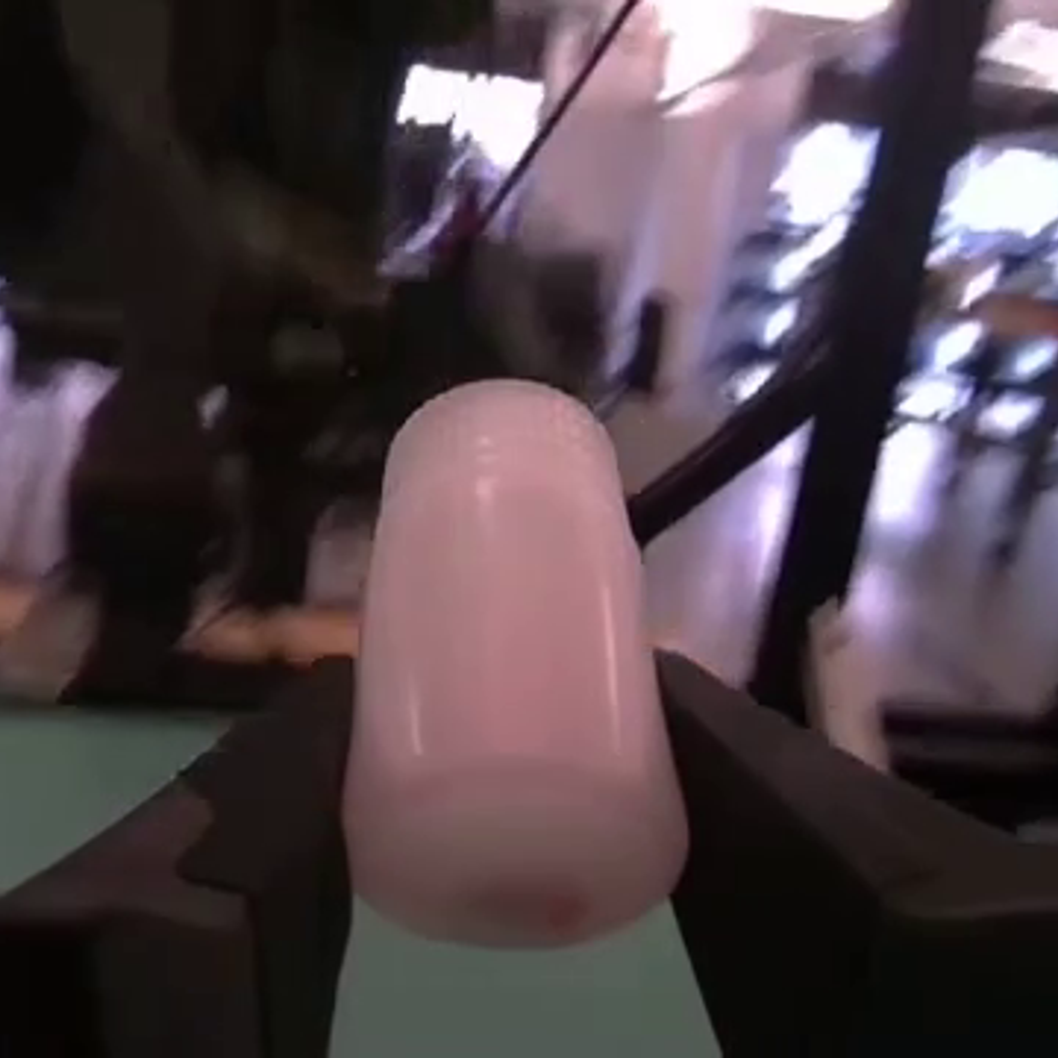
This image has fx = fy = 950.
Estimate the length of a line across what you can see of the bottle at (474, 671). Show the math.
True size ≈ 2.8 cm
Opposite edges: (359, 689), (646, 645)
Size in pixels = √((646 - 359)² + (689 - 645)²) = 290 px
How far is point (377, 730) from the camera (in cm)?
8.5
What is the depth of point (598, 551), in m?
0.101
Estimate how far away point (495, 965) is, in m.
0.369
